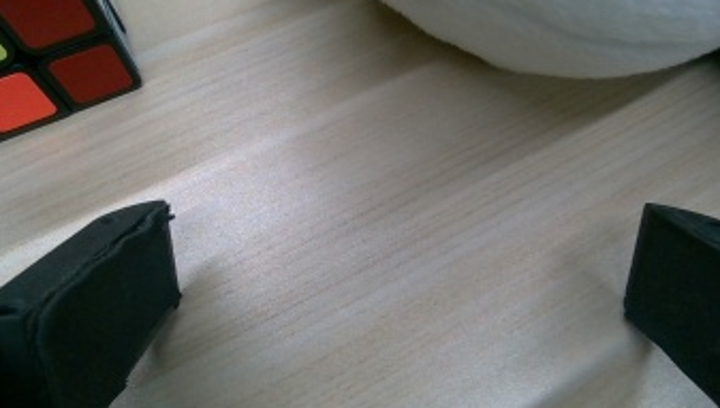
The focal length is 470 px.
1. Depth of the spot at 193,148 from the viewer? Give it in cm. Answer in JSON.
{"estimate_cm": 11.4}
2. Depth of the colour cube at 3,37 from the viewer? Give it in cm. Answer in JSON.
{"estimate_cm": 9.3}
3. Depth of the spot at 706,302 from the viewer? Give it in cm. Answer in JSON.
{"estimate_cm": 6.9}
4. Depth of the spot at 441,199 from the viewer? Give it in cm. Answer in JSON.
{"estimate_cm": 10.7}
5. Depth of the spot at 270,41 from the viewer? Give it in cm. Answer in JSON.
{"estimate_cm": 12.8}
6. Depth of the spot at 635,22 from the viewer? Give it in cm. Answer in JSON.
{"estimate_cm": 7.0}
